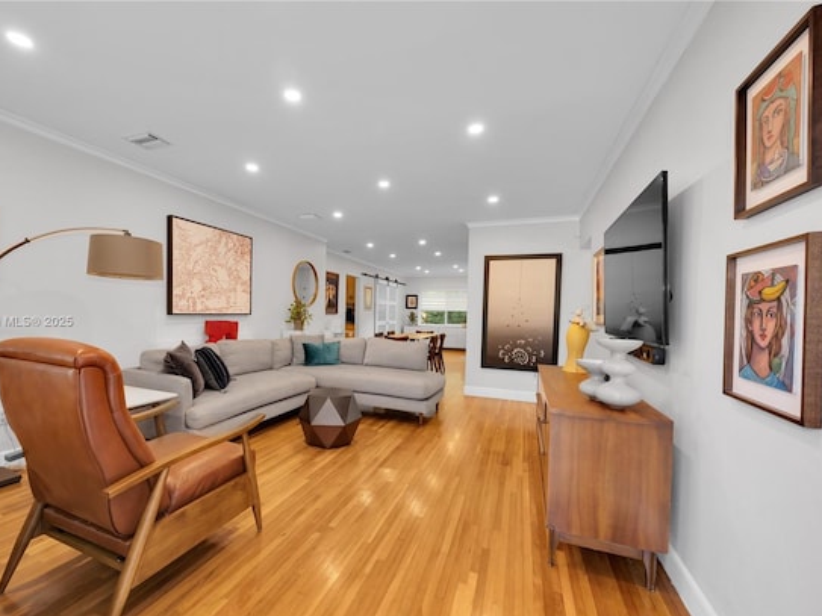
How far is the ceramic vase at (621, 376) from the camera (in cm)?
194.6
